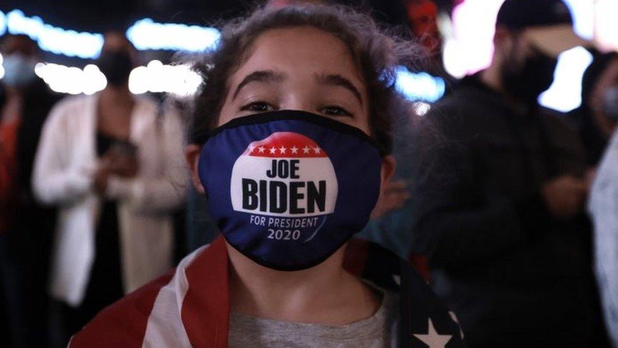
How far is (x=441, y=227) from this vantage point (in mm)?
2072

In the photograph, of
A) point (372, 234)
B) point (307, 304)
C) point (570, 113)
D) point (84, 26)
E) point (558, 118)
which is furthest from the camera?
point (84, 26)

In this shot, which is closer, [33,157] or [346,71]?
[346,71]

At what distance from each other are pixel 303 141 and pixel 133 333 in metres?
0.43

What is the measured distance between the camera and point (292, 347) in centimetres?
116

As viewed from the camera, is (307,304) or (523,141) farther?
(523,141)

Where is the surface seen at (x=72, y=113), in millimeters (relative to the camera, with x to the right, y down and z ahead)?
(-945, -240, 2646)

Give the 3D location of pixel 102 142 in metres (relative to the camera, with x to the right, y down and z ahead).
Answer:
(-0.81, -0.12, 2.60)

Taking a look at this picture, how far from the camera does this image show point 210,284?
1.17 metres

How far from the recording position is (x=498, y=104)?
2232 mm

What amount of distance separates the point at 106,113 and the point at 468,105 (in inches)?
57.2

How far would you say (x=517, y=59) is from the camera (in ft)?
7.88

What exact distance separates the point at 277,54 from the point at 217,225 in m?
0.33

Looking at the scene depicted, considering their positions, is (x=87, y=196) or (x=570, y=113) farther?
(x=570, y=113)

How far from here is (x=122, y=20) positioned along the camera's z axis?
258 inches

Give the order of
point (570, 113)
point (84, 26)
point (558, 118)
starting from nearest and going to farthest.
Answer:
point (558, 118) < point (570, 113) < point (84, 26)

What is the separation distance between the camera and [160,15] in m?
5.59

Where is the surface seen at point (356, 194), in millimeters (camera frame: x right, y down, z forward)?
(86, 38, 1207)

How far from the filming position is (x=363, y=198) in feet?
4.00

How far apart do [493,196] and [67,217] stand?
63.9 inches

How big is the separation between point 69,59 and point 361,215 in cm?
779

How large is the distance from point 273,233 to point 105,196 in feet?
5.23

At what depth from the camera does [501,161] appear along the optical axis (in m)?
2.16
